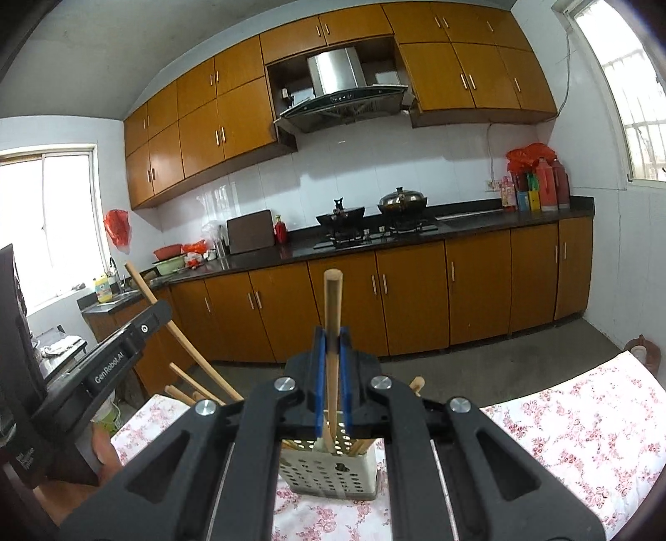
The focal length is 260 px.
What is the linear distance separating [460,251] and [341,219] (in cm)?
69.8

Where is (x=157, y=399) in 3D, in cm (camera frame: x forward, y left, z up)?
(50.7, 46.9, -34.4)

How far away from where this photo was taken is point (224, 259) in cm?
187.9

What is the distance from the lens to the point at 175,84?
140.1 cm

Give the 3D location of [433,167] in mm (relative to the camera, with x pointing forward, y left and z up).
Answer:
(1643, -735, 752)

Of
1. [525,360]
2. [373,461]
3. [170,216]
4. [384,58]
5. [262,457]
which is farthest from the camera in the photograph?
[170,216]

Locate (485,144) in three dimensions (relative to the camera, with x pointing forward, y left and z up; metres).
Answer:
(1.503, -1.157, 0.963)

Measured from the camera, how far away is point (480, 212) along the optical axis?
1.630 meters

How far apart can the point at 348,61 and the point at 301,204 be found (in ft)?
3.696

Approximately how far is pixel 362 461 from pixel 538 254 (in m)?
1.525

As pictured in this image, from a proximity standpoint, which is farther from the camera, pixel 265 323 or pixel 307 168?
pixel 307 168

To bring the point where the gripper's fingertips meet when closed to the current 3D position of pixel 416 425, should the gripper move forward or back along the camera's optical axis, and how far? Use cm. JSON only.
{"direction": "back", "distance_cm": 7.0}

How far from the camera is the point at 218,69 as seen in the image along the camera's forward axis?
1.326 m

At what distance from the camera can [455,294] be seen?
4.279 ft

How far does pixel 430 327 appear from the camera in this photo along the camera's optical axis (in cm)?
138.9

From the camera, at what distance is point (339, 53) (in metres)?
1.239

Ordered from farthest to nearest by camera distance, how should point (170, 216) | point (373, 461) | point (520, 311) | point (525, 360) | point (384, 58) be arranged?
point (170, 216) > point (384, 58) > point (520, 311) > point (525, 360) > point (373, 461)

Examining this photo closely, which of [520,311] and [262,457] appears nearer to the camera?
[262,457]

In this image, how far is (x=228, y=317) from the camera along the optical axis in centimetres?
161.4

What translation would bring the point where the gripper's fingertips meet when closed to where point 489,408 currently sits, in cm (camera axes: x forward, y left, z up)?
(21.2, -27.8, -20.5)

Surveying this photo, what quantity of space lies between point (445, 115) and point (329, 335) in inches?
69.27

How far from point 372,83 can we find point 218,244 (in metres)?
1.807

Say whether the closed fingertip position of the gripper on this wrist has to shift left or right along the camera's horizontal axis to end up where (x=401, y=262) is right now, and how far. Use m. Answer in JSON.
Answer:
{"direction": "right", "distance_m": 0.365}

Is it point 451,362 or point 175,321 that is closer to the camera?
point 451,362

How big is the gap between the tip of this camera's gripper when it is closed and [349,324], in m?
1.374

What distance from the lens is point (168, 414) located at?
45.0 centimetres

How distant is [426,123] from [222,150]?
1427 millimetres
